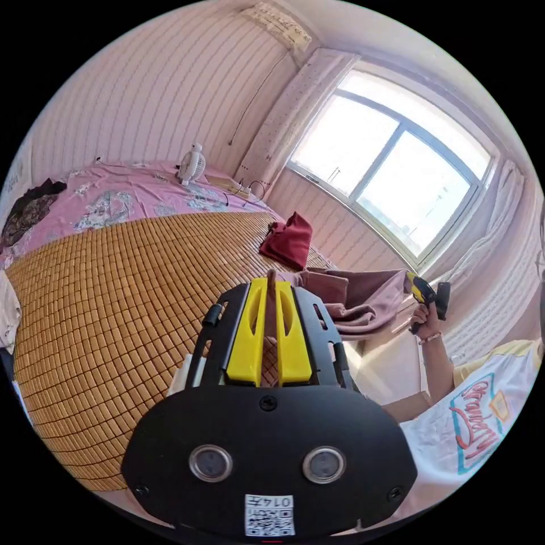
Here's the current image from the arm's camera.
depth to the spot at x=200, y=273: 0.51 meters
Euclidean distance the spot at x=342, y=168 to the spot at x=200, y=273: 1.77 meters
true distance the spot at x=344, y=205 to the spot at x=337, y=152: 0.65 meters
